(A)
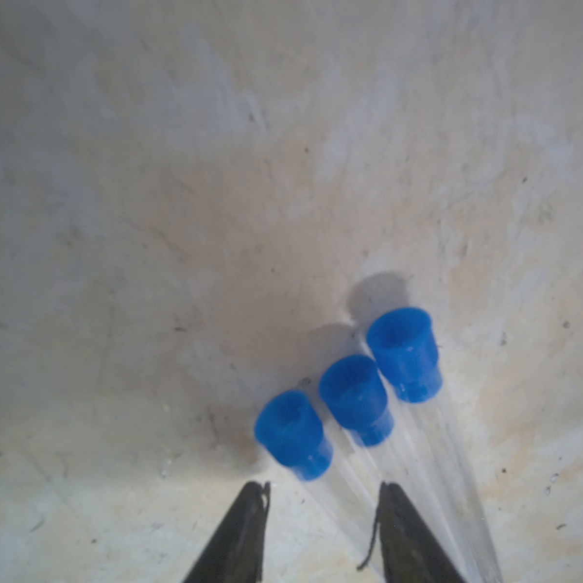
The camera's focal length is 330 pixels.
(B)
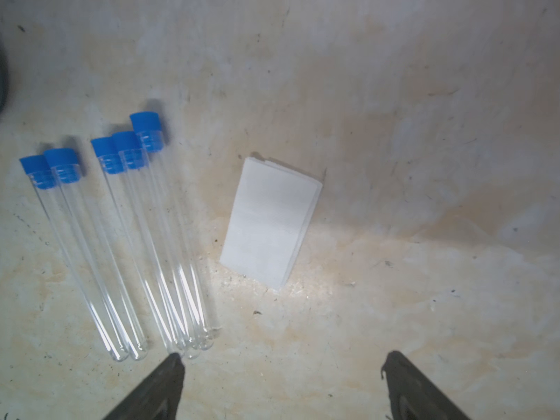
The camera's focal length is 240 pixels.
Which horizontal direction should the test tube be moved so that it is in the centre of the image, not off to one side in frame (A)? left
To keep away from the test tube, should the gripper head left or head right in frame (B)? right
